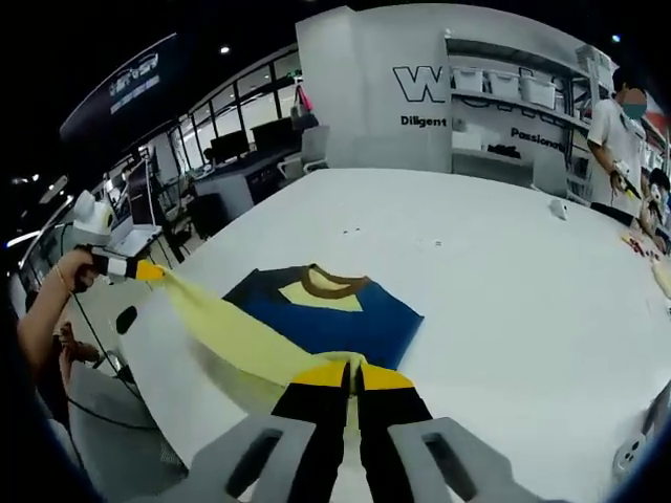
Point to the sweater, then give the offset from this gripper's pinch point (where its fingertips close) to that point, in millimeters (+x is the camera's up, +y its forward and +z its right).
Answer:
(336, 315), offset (-28, 216, -32)

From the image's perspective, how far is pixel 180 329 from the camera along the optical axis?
354 mm

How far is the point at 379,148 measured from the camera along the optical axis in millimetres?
1096

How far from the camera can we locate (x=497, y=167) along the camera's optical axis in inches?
57.99

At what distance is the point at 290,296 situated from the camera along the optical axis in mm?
393

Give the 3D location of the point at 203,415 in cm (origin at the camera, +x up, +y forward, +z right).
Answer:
(-22.5, 21.5, -21.4)

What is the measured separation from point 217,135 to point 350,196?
4968 mm

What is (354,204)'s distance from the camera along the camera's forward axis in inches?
26.97

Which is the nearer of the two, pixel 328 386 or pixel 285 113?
pixel 328 386

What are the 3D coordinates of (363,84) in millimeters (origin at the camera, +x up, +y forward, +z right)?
(2053, 1923, 164)

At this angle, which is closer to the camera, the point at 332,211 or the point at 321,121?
the point at 332,211

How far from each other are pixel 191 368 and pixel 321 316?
25.9 centimetres

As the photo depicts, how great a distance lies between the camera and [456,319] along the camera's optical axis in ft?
1.010

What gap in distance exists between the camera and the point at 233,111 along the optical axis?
10.736 ft

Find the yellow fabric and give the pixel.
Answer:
(226,325)

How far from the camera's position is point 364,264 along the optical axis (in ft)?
1.456

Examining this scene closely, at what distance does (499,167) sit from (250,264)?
200.0 centimetres

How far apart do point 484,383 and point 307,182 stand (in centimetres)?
99.2
